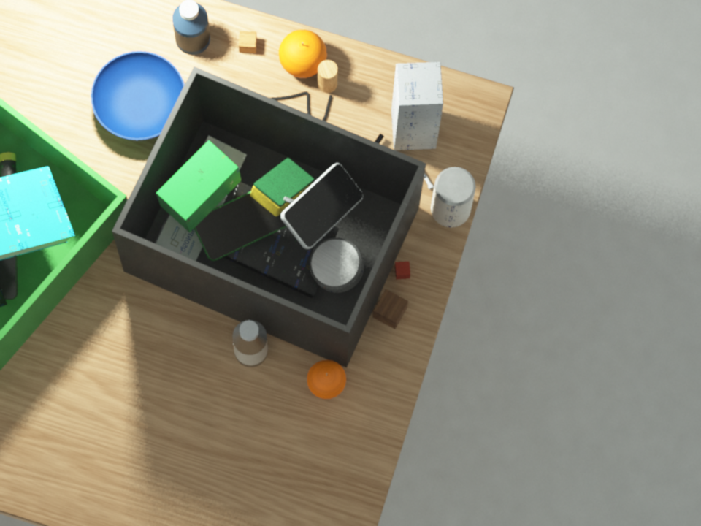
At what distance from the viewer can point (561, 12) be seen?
180.17 inches

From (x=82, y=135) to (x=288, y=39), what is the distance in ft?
1.248

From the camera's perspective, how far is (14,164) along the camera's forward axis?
359.3 cm

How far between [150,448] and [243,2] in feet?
4.533

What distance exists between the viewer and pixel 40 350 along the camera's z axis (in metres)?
3.525

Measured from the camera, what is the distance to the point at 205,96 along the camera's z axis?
3.521 meters

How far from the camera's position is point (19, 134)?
3.602 m

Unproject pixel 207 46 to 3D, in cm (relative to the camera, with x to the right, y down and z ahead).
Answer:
(-24.2, -36.7, 368.0)

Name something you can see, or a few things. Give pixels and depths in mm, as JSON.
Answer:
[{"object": "box", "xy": [417, 105], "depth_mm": 3438}, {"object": "bowl", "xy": [136, 94], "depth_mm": 3651}]

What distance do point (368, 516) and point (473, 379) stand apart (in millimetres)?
930

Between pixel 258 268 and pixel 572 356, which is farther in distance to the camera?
pixel 572 356

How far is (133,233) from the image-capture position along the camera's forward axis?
11.401ft

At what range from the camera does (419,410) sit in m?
4.324

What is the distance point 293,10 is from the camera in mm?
4566

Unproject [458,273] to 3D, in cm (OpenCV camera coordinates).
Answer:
(21.9, 2.1, 440.7)

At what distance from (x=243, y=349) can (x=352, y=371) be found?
7.88 inches

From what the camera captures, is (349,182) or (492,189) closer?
(349,182)
